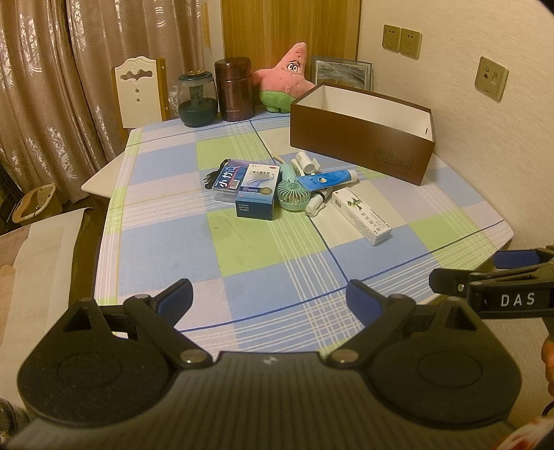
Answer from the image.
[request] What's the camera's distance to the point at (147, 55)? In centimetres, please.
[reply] 123.0 cm
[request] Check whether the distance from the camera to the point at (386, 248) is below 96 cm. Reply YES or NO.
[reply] YES
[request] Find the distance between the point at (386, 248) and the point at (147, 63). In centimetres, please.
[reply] 124.2 cm
